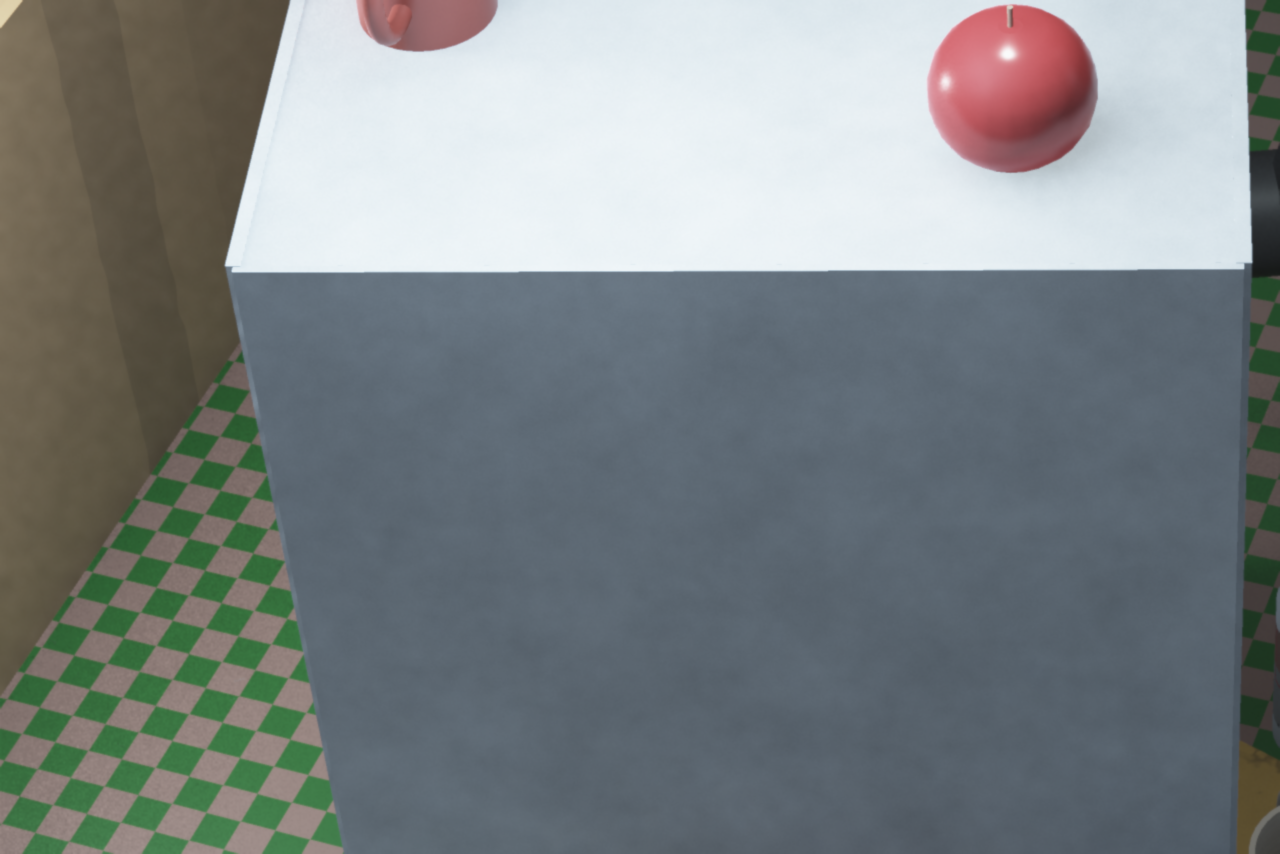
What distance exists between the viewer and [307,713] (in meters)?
2.288

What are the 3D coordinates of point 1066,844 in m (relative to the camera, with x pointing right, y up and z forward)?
(0.207, -0.203, 1.979)

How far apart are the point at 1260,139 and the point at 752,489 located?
0.852 metres

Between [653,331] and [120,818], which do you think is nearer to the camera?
[653,331]

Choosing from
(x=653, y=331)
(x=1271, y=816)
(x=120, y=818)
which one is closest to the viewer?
(x=653, y=331)

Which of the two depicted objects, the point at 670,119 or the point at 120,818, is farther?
the point at 120,818

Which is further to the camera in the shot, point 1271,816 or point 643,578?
point 1271,816

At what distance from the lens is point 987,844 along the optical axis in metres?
1.984

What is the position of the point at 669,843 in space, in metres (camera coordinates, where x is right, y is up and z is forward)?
(0.015, -0.205, 2.005)

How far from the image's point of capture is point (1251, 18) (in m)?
2.673

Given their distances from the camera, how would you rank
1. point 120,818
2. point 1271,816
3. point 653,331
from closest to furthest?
point 653,331
point 1271,816
point 120,818

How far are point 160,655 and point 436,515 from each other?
51.1cm

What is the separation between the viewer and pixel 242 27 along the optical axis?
243.6 centimetres

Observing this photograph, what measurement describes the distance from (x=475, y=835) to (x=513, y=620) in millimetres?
157

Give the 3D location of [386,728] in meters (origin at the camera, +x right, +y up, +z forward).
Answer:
(-0.122, -0.145, 1.965)

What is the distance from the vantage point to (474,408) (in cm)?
181.3

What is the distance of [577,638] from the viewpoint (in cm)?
191.0

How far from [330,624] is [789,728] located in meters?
0.224

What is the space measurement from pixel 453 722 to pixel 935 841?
243mm

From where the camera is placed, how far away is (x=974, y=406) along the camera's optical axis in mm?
1785

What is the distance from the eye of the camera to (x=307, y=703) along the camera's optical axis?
229.4cm

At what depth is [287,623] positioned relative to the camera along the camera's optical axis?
7.680 feet
